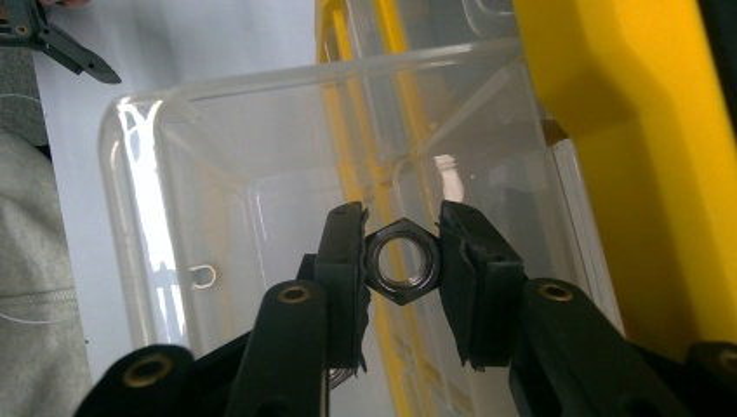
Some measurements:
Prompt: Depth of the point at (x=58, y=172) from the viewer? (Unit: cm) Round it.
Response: 33cm

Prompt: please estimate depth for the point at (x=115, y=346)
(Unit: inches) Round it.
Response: 13in

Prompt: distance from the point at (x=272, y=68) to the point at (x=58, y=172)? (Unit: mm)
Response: 208mm

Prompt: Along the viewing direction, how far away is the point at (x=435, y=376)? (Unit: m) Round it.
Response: 0.22m

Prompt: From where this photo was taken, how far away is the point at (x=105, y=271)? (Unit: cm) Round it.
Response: 32cm

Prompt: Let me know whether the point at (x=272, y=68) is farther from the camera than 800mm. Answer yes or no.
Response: no

